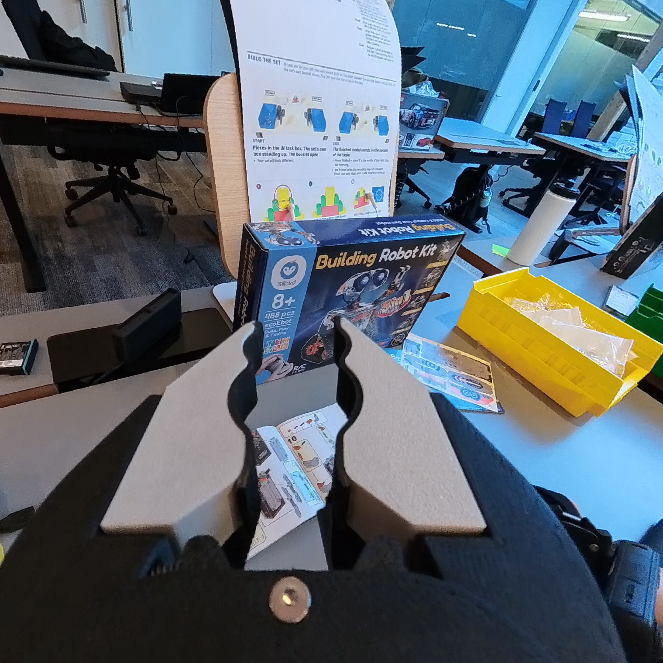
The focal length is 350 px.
between point x=359, y=529 and point x=271, y=58 which is further from camera
(A) point x=271, y=58
(B) point x=359, y=529
(A) point x=271, y=58
Tell me which of point x=56, y=206 and point x=140, y=288 is more distant from the lens.
(A) point x=56, y=206
(B) point x=140, y=288
(A) point x=56, y=206
Can you tell if point x=207, y=570 is more than 8 centimeters away from the camera?
(A) No
(B) Yes
(A) No
